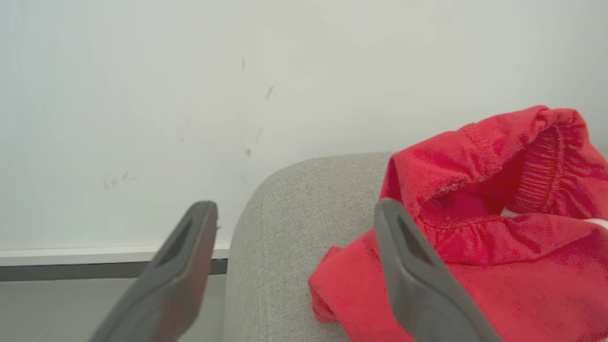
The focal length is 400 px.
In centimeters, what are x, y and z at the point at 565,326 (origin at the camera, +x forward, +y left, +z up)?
(16.1, -11.2, -6.6)

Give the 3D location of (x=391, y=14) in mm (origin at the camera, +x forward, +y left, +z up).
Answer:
(475, -103, 182)

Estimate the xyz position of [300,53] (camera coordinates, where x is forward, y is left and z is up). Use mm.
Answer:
(494, 3, 142)

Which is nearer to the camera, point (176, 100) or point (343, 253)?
point (343, 253)

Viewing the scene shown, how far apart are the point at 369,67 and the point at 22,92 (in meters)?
0.43

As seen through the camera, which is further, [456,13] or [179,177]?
[179,177]

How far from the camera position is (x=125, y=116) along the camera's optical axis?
20.58 inches

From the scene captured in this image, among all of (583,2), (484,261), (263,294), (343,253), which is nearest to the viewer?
(484,261)

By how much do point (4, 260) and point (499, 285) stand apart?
28.83 inches

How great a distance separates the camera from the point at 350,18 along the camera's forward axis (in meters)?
0.47

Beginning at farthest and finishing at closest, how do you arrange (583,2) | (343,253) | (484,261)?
(583,2)
(343,253)
(484,261)

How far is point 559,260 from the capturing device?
0.575 ft

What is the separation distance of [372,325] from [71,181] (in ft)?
1.73

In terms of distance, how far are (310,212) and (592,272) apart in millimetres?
217

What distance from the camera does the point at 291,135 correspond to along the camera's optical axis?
1.814 feet

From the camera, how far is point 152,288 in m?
0.08

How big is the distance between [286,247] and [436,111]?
0.33m

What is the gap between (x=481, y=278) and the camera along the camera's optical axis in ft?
0.57

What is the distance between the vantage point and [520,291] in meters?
0.17

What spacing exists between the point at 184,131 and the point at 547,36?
478 mm

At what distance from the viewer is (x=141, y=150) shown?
0.55 meters

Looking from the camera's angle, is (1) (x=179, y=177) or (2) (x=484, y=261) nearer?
(2) (x=484, y=261)

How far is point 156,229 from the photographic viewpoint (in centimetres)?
62.9
